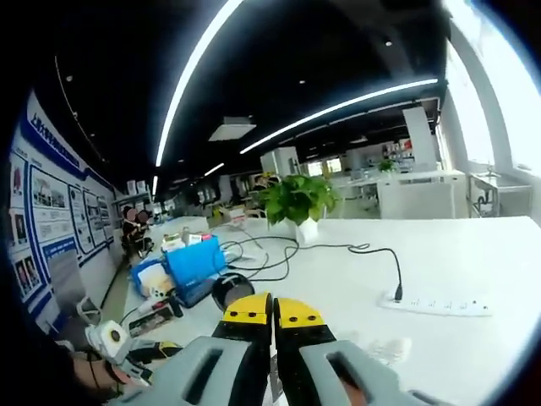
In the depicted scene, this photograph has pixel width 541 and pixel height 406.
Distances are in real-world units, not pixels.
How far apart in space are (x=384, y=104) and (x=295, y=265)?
4.896m

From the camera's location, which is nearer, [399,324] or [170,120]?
[399,324]

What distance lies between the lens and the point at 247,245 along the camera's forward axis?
0.938m

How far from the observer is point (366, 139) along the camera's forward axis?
488.5 cm

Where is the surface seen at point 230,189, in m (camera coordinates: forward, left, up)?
(5.702, 1.674, 0.624)

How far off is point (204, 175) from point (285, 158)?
107.06 inches

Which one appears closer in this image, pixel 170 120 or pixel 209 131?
pixel 170 120

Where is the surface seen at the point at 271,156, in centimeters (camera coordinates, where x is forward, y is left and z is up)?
(534.2, 29.5, 162.2)

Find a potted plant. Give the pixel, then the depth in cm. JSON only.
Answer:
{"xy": [297, 203], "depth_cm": 73.1}

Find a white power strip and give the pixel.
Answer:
[439,307]

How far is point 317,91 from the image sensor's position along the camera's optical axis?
290.1cm

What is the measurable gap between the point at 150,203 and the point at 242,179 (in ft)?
10.352

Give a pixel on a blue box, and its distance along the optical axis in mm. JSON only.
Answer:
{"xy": [193, 260], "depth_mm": 581}

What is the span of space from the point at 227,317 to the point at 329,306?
14.10 inches

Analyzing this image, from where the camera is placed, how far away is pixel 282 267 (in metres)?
0.613

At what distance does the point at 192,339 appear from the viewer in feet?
0.973

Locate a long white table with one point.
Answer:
[439, 338]

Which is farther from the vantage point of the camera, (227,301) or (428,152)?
(428,152)

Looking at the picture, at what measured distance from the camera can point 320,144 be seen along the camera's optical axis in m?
5.526

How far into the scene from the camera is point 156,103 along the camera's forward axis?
200.5 centimetres

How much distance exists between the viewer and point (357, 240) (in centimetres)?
68.0
